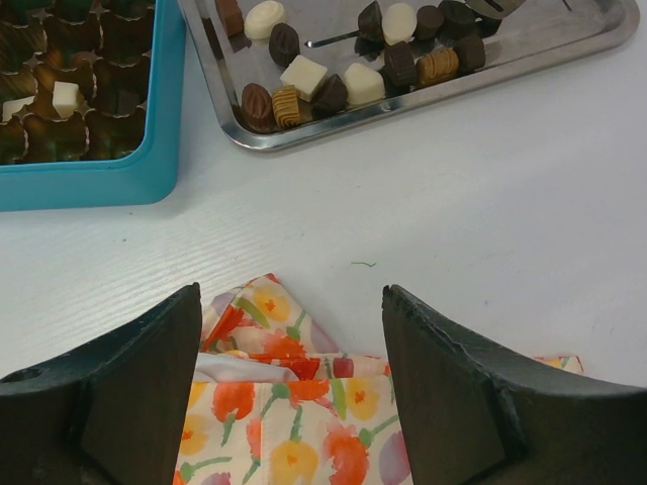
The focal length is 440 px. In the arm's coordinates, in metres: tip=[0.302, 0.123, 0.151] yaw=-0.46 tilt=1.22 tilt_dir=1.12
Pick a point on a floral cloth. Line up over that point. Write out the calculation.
Floral cloth: pixel (301, 431)
Spot straight below the gripper: (295, 340)
Gap right in the picture ≈ 0.004 m
Gap up in the picture ≈ -0.053 m
Picture right, in the arm's axes = (cos(yaw), sin(yaw)) = (cos(-0.46), sin(-0.46)) = (0.896, -0.444)
Picture up, in the arm's axes = (-sin(yaw), cos(yaw)) = (0.444, 0.896)
Move = gap right × picture right + gap up × picture up = 0.004 × (0.896, -0.444) + (-0.053) × (0.444, 0.896) = (-0.020, -0.049) m
New position = tip + move = (0.302, 0.123) + (-0.020, -0.049) = (0.282, 0.074) m
Distance to move = √((-0.020)² + (-0.049)²) = 0.053 m
Lined up before the move (within 0.02 m)? 0.053 ≥ 0.02, so no
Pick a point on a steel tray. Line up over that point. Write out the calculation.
Steel tray: pixel (557, 30)
Spot straight below the gripper: (295, 340)
Gap right in the picture ≈ 0.215 m
Gap up in the picture ≈ 0.251 m
Picture right, in the arm's axes = (cos(yaw), sin(yaw)) = (cos(-0.46), sin(-0.46)) = (0.896, -0.444)
Picture up, in the arm's axes = (-sin(yaw), cos(yaw)) = (0.444, 0.896)
Move = gap right × picture right + gap up × picture up = 0.215 × (0.896, -0.444) + 0.251 × (0.444, 0.896) = (0.304, 0.129) m
New position = tip + move = (0.302, 0.123) + (0.304, 0.129) = (0.606, 0.252) m
Distance to move = √(0.304² + 0.129²) = 0.330 m
Lined up before the move (within 0.02 m)? 0.330 ≥ 0.02, so no
